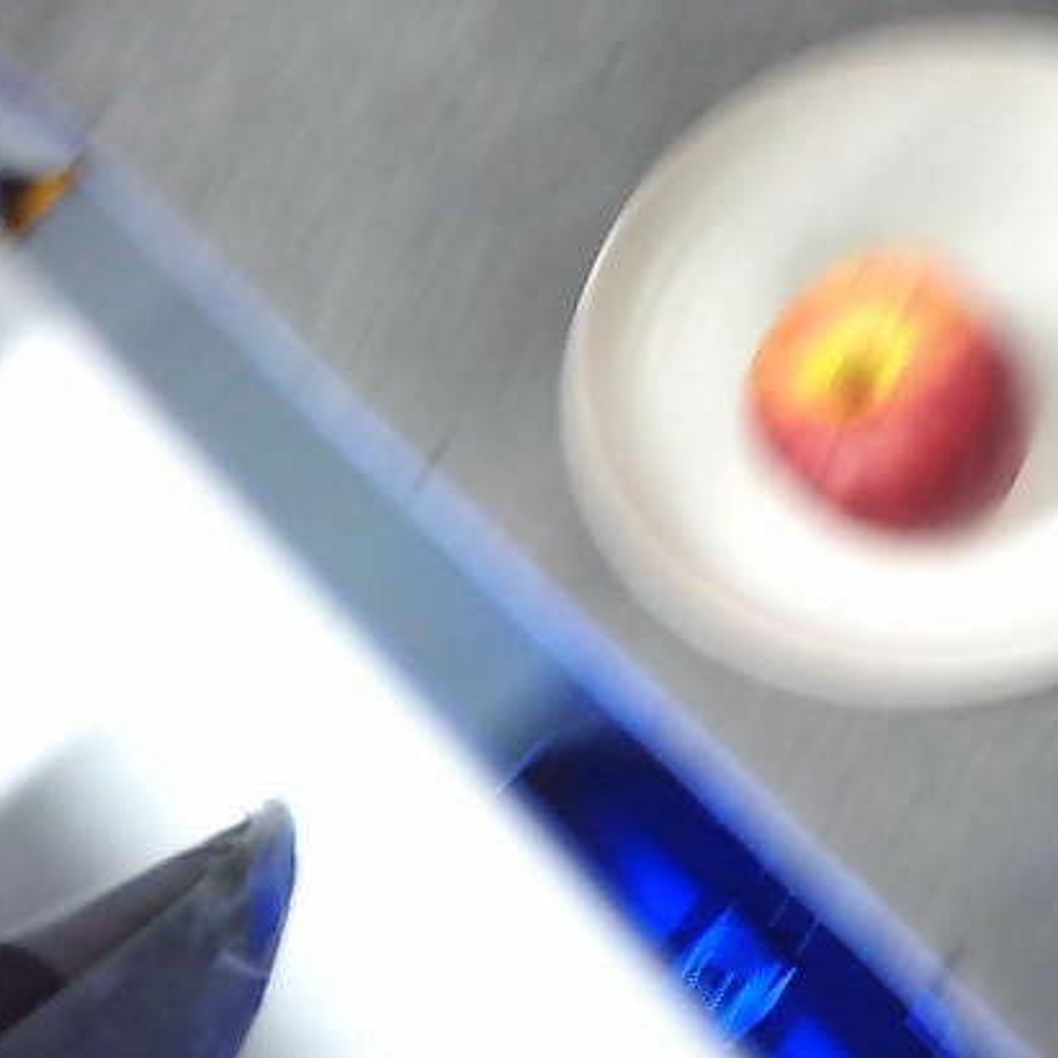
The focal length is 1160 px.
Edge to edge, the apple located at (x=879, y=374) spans 5 centimeters.
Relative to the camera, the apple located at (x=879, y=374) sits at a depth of 27 centimeters.
